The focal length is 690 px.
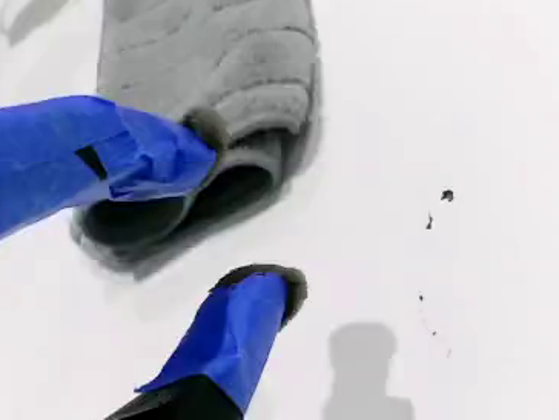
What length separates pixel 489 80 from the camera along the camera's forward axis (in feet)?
0.607

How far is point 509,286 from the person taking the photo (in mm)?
159

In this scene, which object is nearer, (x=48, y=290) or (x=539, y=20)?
(x=539, y=20)

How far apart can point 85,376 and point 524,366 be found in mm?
146

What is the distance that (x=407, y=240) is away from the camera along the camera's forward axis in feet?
0.597

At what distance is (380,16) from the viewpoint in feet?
0.738

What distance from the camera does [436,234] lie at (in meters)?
0.177

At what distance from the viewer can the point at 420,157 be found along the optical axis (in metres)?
0.189

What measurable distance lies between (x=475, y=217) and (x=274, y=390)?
0.071 m

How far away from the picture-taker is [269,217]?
0.216 meters

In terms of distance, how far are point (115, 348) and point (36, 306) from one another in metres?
0.053

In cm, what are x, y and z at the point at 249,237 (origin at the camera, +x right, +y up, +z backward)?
(-0.9, -0.9, -21.7)

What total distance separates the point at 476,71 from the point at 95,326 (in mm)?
151

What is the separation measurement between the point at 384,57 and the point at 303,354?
0.095m

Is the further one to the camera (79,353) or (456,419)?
(79,353)

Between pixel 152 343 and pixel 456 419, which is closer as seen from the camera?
pixel 456 419

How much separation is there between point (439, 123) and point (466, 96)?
0.034ft

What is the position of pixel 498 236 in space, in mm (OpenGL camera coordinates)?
(53, -6, -166)

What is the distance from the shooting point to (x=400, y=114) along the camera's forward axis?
0.656ft

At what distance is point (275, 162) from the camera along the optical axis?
21.3 cm

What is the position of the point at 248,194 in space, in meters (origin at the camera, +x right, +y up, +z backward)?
(-0.010, 0.005, -0.225)
